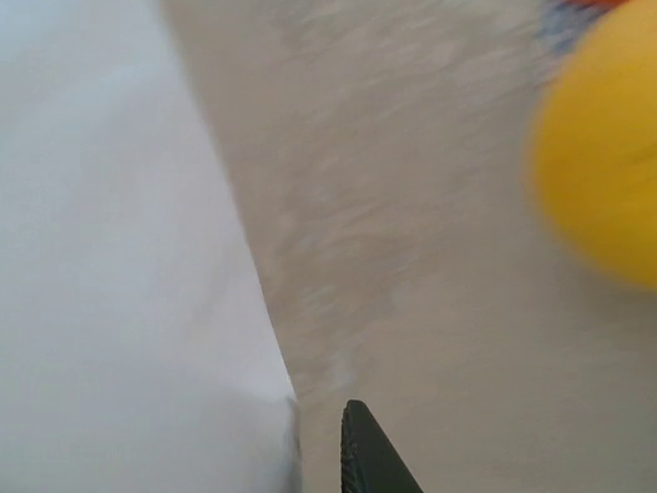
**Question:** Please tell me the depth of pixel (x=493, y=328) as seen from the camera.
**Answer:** The camera is 186 millimeters from pixel (x=493, y=328).

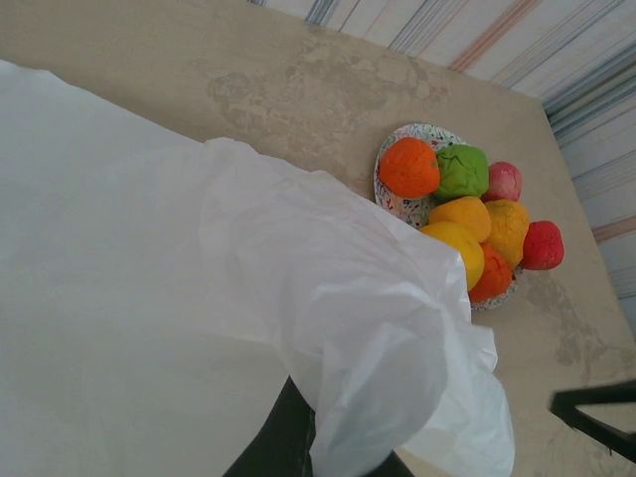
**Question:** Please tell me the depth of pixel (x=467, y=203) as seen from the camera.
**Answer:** The camera is 429 millimeters from pixel (x=467, y=203).

